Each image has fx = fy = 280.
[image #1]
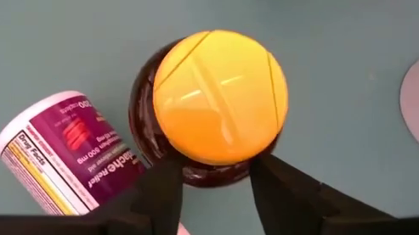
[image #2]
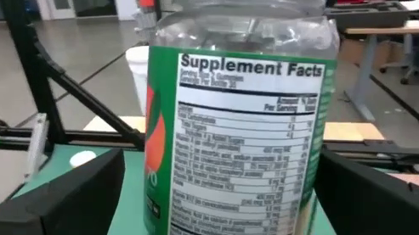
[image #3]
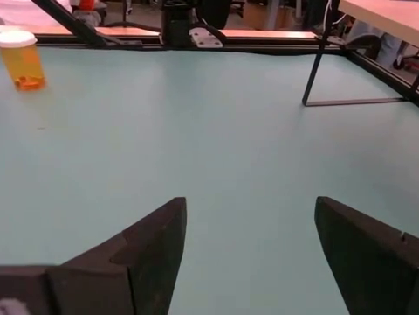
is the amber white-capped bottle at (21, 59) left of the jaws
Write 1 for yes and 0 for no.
1
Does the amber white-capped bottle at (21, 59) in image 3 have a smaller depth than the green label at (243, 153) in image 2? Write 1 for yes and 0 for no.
0
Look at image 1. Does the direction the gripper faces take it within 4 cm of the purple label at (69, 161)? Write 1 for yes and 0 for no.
0
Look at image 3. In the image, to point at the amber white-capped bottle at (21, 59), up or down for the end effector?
up
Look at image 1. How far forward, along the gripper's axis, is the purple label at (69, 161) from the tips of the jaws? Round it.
4 cm
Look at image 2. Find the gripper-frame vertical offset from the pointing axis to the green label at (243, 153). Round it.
up: 2 cm
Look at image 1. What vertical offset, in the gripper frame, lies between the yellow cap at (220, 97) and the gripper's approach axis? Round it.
up: 3 cm
